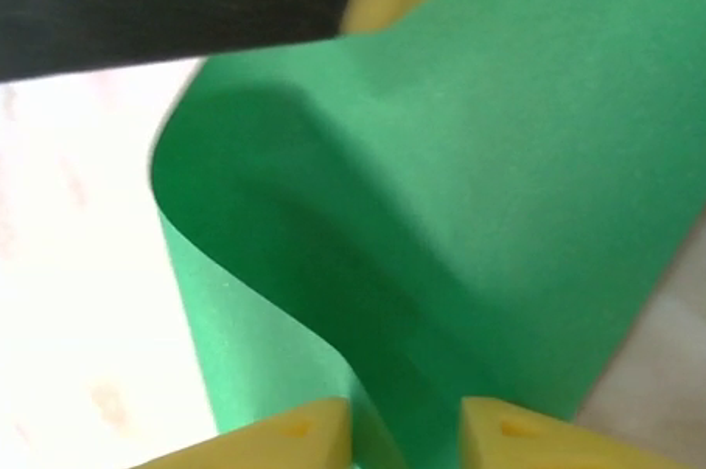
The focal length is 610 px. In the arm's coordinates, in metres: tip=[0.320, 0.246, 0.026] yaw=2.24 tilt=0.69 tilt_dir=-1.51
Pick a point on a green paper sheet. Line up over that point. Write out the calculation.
Green paper sheet: pixel (431, 211)
Where the gripper would land: (450, 397)
Gap right in the image: about -0.004 m
Gap up in the image: about 0.032 m
Image right, in the arm's axes = (cos(yaw), sin(yaw)) = (cos(2.24), sin(2.24)) = (-0.620, 0.784)
Image up, in the arm's axes = (-sin(yaw), cos(yaw)) = (-0.784, -0.620)
Move = gap right * image right + gap up * image up = -0.004 * (-0.620, 0.784) + 0.032 * (-0.784, -0.620) = (-0.023, -0.023) m
Target = tip + move = (0.320, 0.246) + (-0.023, -0.023) = (0.297, 0.223) m
Distance to move = sqrt((-0.023)^2 + (-0.023)^2) = 0.033 m
Lined up before the move (within 0.02 m)? 0.033 >= 0.02, so no
